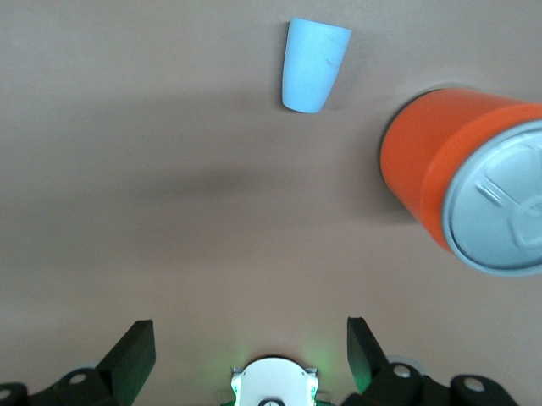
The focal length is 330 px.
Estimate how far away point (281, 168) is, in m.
0.52
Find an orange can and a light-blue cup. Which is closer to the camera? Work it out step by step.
Orange can: at (461, 148), depth ≈ 30.9 cm
Light-blue cup: at (317, 46), depth ≈ 38.8 cm
Compare the depths: 30.9 < 38.8
Closer to the camera: orange can
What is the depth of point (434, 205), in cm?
33.1
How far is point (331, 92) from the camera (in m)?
0.47
